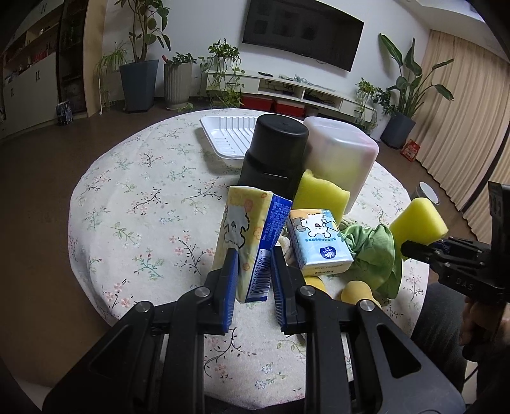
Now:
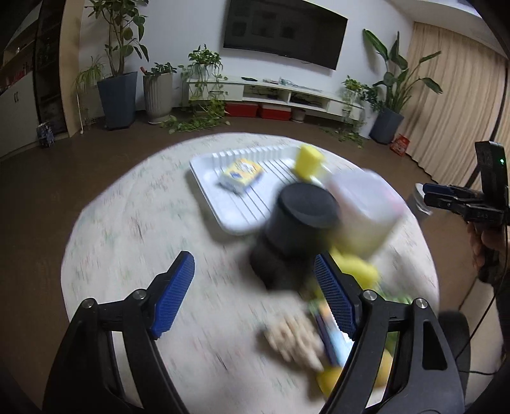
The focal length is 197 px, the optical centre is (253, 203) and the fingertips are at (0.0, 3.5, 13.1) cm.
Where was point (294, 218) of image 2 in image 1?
[268, 128]
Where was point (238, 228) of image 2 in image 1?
[230, 157]
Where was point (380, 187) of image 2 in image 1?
[355, 131]
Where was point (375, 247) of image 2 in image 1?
[351, 184]
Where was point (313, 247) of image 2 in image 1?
[288, 163]
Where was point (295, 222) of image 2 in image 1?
[269, 131]
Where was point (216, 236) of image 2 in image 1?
[212, 168]
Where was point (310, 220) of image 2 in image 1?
[283, 132]
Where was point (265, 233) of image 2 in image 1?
[249, 152]
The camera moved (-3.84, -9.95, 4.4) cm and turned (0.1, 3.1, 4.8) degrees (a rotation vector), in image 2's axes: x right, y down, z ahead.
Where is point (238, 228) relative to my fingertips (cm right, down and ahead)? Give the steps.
In image 1: (230, 157)
Lens distortion: small
Corrected for the turn = (230, 157) rotated by (-0.1, -3.1, -4.8) degrees = (215, 160)
Disparity in y = 160 − 228 = -68 px
Pixels from centre = 160 − 203 = -43 px
Depth = (focal length × move down − pixels from centre × move ahead) ÷ disparity = (197 × (-9.95) − (-43) × 4.4) ÷ (-68) = (-1960.15 − (-189.2)) ÷ (-68) = -1770.95 ÷ (-68) = 26.0 cm
Right of the camera = (x − centre x) × depth ÷ focal length = (238 − 253) × 26.0 ÷ 197 = -2.0 cm
Down from the camera = (y − centre y) × depth ÷ focal length = (228 − 203) × 26.0 ÷ 197 = 3.3 cm
Offset = (right, down, depth) − fingertips = (-2.0, 3.3, 26.0) − (0.0, 3.5, 13.1) = (-2.0, -0.2, 12.9) cm
Would the fingertips close on that exact spot? no
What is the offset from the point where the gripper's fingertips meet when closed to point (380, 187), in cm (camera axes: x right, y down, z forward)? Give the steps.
In image 1: (355, 131)
Lens distortion: too large to triangulate
Depth ≈ 21.6 cm
Right of the camera ≈ 16.3 cm
Down from the camera ≈ -2.1 cm
Offset = (right, down, depth) − fingertips = (16.3, -2.1, 21.6) − (0.0, 3.5, 13.1) = (16.3, -5.6, 8.5) cm
Would the fingertips close on that exact spot? no
